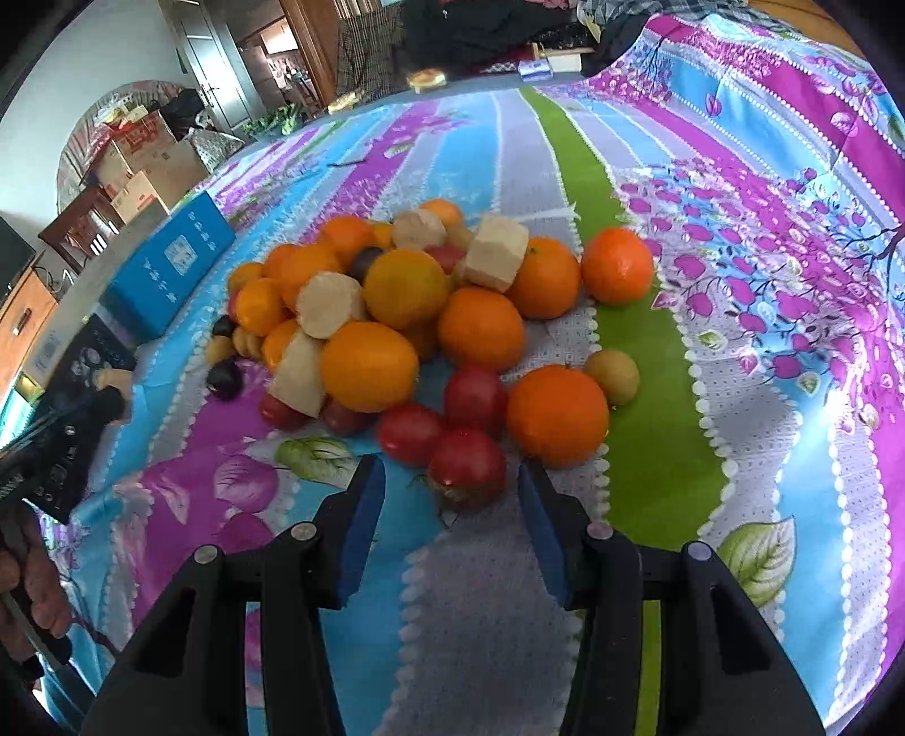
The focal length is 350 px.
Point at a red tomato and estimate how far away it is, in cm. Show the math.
Pixel: (470, 464)
Edges: (464, 510), (469, 428)
Size in pixels = √((469 − 464)² + (510 − 428)²) = 82 px
Real size ≈ 2.9 cm
Depth = focal length × real size ÷ size in pixels = 350 × 2.9 ÷ 82 = 12.4 cm
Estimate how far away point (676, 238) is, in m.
0.189
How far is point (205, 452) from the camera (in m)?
0.170
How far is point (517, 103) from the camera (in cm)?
47.0
